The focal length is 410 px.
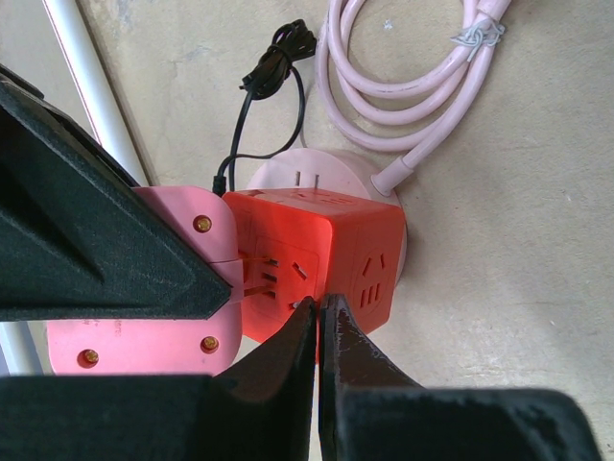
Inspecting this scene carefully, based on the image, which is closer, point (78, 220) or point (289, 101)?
point (78, 220)

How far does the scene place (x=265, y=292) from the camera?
6.43 inches

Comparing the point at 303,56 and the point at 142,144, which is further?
the point at 142,144

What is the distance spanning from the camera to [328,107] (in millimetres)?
236

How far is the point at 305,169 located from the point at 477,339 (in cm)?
12.6

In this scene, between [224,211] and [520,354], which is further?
[520,354]

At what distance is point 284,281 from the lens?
0.155 metres

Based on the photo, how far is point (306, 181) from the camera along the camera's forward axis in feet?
0.739

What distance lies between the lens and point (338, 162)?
0.213 m

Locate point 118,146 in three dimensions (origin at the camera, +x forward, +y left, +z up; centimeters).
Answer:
(35.9, 15.5, 7.0)

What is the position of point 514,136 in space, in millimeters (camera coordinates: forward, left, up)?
(180, -95, 43)

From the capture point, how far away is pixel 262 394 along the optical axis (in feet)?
0.231

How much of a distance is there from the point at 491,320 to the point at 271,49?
0.596 feet

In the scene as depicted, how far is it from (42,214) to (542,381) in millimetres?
208

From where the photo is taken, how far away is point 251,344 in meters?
0.303

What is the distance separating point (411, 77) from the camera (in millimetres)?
209

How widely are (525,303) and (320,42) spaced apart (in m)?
0.181
